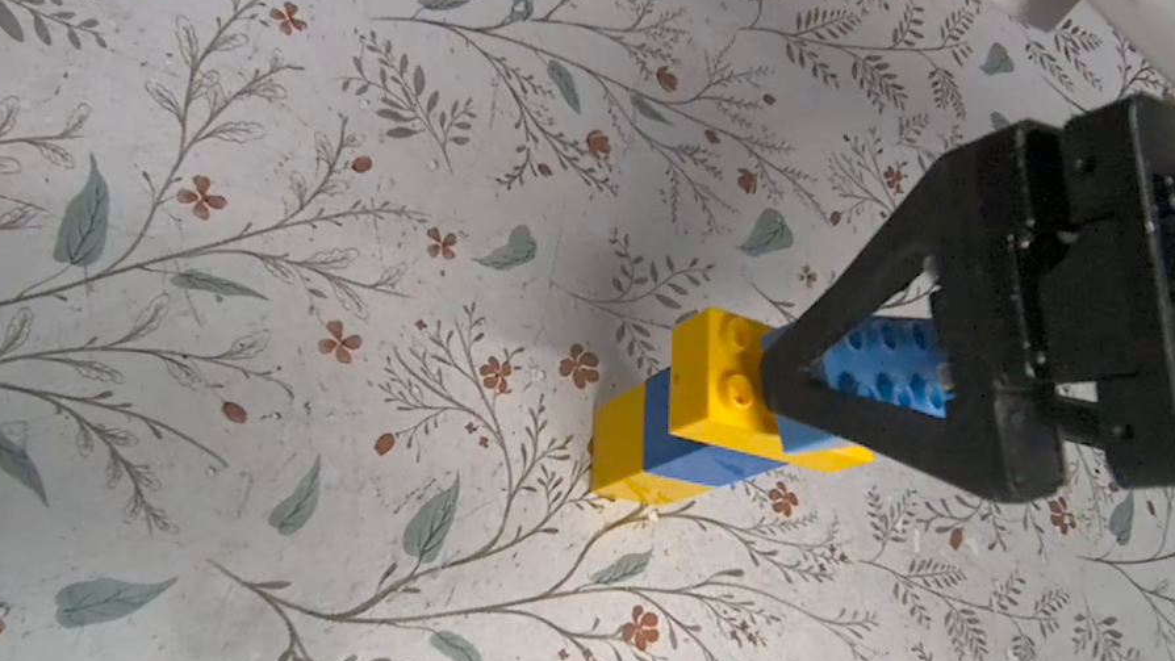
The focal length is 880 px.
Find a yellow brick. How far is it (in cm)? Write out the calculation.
Pixel: (621, 481)
Edges: (599, 406), (657, 504)
Span in the image = sqrt((657 - 599)^2 + (504 - 406)^2) = 114 px
Physical span: about 4.0 cm
Depth = focal length * physical span / span in the image = 880 * 4.0 / 114 = 30.9 cm
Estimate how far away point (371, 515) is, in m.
0.295
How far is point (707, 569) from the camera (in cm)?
34.8
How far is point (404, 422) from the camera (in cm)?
30.8
